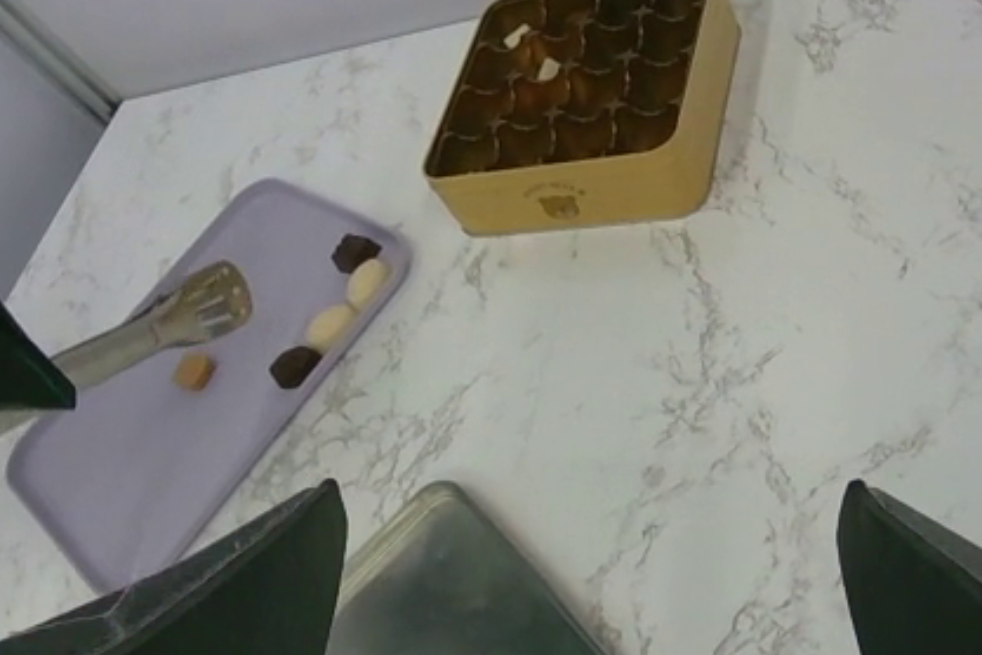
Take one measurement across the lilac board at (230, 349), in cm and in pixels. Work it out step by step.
Physical size: about 31.0 cm
Edge pixels: (60, 544), (350, 213)
Apparent size = sqrt((350 - 60)^2 + (544 - 213)^2) = 440 px
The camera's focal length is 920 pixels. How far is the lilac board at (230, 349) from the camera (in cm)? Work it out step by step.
Distance from the camera = focal length * physical size / apparent size = 920 * 31.0 / 440 = 64.8 cm
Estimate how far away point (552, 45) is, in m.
0.64
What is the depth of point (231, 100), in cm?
87.1
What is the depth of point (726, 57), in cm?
60.1
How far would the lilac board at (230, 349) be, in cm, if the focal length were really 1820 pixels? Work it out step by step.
Distance from the camera = focal length * physical size / apparent size = 1820 * 31.0 / 440 = 128.2 cm
